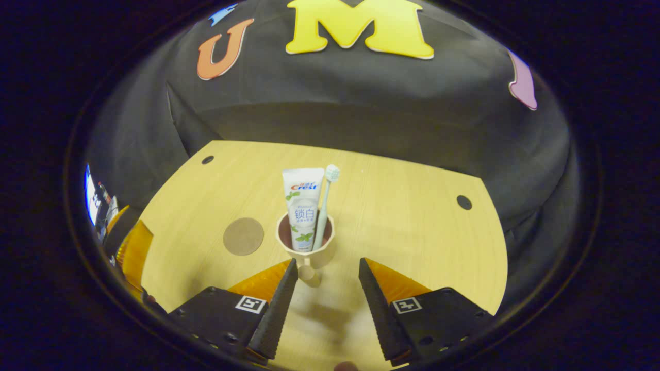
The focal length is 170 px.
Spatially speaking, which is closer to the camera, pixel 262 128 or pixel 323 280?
pixel 323 280

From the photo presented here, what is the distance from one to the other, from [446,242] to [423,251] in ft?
0.217

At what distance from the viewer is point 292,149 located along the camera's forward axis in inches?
19.41

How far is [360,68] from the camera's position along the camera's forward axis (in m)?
0.263

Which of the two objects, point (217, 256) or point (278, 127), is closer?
point (217, 256)

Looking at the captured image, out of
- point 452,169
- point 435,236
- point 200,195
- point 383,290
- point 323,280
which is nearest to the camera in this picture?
point 383,290

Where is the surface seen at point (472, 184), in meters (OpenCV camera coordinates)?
(0.449, -0.019, 0.381)

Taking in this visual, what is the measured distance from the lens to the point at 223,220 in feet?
1.016

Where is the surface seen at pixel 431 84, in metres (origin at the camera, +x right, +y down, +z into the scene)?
(0.217, -0.260, 0.234)

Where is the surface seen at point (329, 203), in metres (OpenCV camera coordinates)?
(-0.003, 0.033, 0.351)

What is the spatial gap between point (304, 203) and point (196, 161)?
59.4 cm

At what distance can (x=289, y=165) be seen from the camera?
1.440 ft

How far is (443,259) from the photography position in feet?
0.799

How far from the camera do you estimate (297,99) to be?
1.196 feet

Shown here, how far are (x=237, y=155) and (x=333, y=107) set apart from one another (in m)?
0.361

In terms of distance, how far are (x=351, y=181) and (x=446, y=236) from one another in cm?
26.9

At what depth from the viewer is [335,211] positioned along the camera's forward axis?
33.8cm

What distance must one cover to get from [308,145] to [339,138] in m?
0.109

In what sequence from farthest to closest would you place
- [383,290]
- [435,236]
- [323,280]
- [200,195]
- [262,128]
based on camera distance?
[262,128], [200,195], [435,236], [323,280], [383,290]

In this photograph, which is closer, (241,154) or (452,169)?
(452,169)

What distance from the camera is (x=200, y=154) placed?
1.659ft

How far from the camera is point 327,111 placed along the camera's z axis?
1.242 ft

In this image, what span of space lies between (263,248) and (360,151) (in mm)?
387
